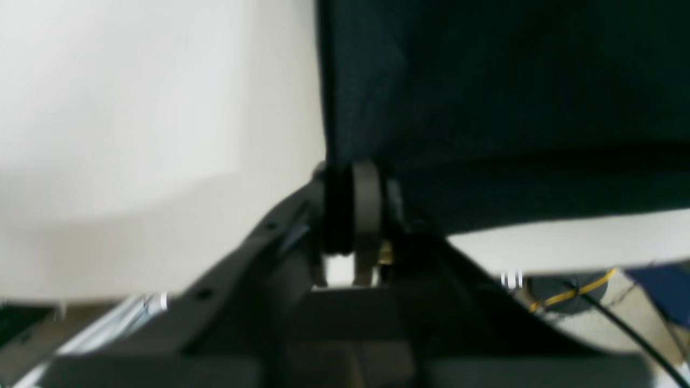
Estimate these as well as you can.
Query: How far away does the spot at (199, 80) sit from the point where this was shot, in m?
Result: 0.133 m
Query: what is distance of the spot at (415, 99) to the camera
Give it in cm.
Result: 11.9 cm
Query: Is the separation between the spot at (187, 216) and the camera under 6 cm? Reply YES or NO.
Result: NO
